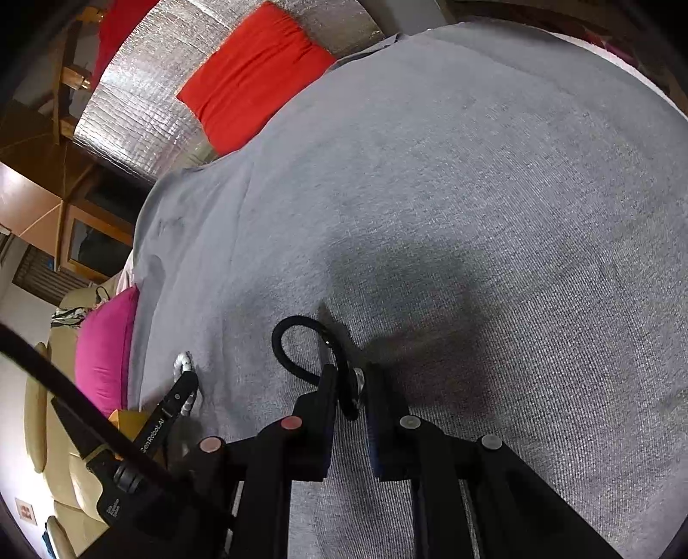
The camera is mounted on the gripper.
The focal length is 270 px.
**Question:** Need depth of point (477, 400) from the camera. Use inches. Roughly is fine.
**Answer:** Roughly 4 in.

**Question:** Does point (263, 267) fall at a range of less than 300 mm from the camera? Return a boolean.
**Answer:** true

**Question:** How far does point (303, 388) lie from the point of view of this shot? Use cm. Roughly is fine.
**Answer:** Roughly 14 cm from the viewpoint.

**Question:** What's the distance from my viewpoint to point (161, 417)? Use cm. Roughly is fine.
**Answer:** 15 cm from the camera.

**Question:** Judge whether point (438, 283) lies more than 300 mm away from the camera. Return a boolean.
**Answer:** false

